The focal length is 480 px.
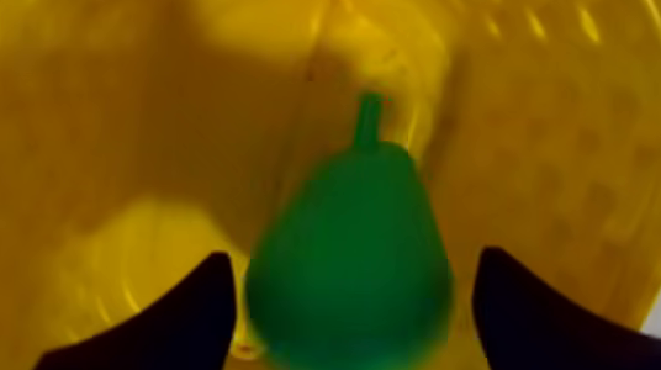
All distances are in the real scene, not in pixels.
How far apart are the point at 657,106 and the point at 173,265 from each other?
19.9 cm

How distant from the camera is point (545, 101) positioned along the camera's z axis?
0.508 feet

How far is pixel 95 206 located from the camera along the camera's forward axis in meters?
0.170

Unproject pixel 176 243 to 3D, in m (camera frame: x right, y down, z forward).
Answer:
(-0.069, 0.026, 0.205)

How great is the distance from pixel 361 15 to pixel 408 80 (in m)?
0.034

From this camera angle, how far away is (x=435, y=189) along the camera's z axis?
0.206 metres

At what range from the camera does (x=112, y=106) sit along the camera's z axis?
6.43 inches

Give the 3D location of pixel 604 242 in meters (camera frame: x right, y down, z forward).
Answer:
(0.083, 0.018, 0.127)

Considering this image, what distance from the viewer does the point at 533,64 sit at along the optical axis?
0.156 metres

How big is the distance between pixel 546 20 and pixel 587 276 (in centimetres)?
8.4

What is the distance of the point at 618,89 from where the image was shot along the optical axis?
123mm

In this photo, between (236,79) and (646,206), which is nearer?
(646,206)

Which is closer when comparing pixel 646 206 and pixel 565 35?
pixel 646 206

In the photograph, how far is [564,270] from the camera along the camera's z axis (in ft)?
0.464

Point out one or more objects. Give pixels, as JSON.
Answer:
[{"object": "green pear", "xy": [349, 271]}, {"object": "yellow basket", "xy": [70, 104]}]

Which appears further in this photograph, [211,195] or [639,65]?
[211,195]

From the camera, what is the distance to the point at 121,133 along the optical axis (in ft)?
0.564

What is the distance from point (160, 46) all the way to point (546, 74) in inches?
5.62
